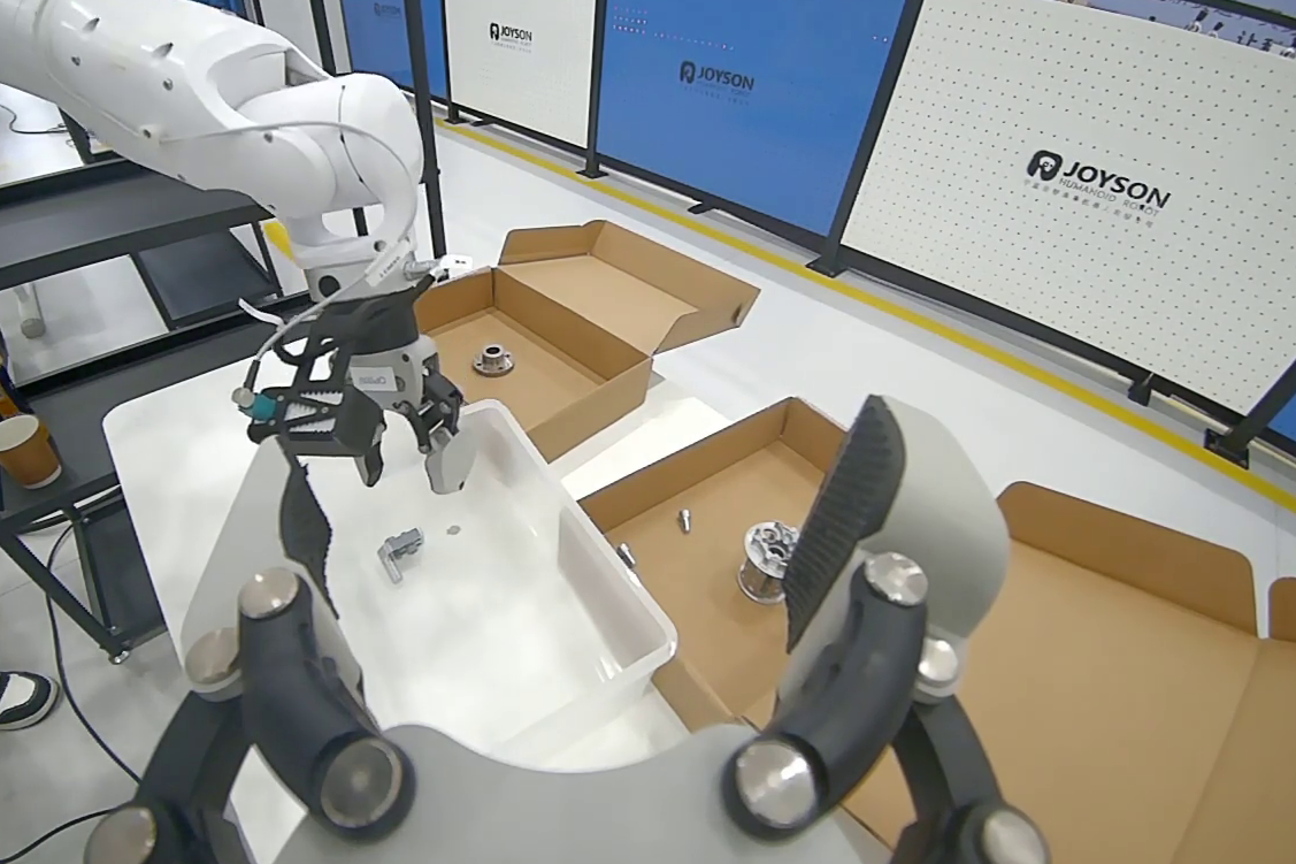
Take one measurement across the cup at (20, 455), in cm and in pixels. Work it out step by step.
Physical size ≈ 7.2 cm
Edges: (6, 470), (45, 431)
Size in pixels = √((45 − 6)² + (470 − 431)²) = 55 px
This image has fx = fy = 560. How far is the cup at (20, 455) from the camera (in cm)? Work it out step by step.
Distance from the camera = focal length × physical size ÷ size in pixels = 560 × 7.2 ÷ 55 = 73.3 cm
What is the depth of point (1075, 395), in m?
1.599
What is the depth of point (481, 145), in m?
3.024
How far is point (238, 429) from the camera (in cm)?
59.6
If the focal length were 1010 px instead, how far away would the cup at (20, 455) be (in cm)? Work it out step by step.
Distance from the camera = focal length × physical size ÷ size in pixels = 1010 × 7.2 ÷ 55 = 132.2 cm
